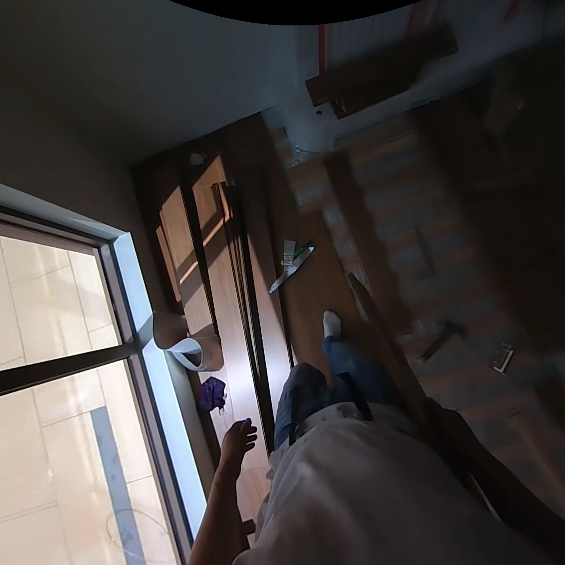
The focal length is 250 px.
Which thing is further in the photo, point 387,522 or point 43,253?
point 43,253

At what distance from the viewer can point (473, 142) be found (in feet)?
4.508

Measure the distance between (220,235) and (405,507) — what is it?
1.225 m

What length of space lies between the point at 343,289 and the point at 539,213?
38.34 inches

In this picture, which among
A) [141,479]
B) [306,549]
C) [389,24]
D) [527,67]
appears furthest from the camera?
[141,479]

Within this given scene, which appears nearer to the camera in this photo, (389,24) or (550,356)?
(389,24)

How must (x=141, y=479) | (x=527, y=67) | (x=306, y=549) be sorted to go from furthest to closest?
(x=141, y=479), (x=527, y=67), (x=306, y=549)

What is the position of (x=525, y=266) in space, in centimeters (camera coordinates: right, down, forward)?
(123.1, -7.9, 127.3)

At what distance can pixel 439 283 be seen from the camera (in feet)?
4.340

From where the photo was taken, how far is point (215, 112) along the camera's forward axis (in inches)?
56.02

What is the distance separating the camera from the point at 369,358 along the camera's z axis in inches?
27.57

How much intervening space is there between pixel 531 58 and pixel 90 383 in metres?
3.051

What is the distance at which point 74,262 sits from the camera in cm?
183.4

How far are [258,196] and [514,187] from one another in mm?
1295

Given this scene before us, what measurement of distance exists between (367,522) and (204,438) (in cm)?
133.4

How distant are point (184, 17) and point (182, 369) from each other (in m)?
1.683

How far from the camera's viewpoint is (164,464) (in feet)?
4.046

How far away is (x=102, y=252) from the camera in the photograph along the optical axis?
128.6 centimetres

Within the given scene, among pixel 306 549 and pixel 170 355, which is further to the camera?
pixel 170 355

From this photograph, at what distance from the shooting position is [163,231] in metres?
1.412

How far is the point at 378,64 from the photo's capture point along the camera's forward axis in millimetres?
1090

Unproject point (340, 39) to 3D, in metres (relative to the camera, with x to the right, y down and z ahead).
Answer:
(0.235, -0.983, 1.017)

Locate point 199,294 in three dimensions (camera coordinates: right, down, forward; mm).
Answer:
(-442, 67, 1345)
